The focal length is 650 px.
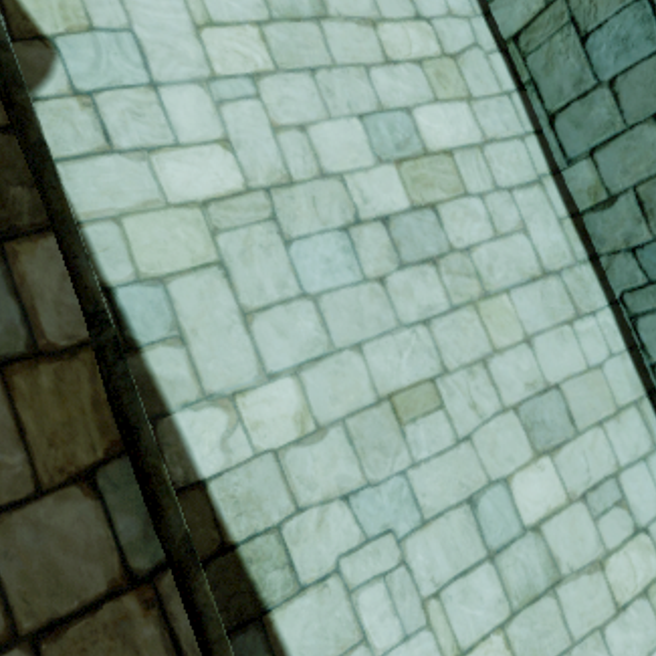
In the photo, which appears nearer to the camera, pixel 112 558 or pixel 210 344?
pixel 112 558

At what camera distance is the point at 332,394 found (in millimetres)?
3403

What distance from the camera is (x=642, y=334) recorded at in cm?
460

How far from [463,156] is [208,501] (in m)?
2.83

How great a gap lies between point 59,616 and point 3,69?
1848 mm

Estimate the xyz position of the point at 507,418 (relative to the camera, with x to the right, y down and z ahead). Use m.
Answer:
(1.04, 0.55, 4.01)

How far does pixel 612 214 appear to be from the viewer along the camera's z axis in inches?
180

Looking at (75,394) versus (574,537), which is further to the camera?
(574,537)

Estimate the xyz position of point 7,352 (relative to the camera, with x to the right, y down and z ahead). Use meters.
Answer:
(-1.03, 0.08, 1.95)

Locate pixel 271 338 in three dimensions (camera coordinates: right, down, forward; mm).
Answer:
(-305, 56, 3300)

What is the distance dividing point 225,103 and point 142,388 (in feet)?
5.49

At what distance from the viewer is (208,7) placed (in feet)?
12.0

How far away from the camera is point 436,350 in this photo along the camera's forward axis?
12.7ft

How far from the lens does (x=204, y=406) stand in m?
3.01

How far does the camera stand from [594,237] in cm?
469

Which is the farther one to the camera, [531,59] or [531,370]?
[531,59]

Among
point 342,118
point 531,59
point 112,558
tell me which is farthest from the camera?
point 531,59

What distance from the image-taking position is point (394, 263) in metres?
3.88

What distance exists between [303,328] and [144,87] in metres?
1.50

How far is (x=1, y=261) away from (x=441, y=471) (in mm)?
2554

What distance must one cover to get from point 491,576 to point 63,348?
106 inches

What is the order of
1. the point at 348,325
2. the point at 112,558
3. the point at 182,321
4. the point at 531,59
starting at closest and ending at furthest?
the point at 112,558 < the point at 182,321 < the point at 348,325 < the point at 531,59

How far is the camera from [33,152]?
2146 millimetres
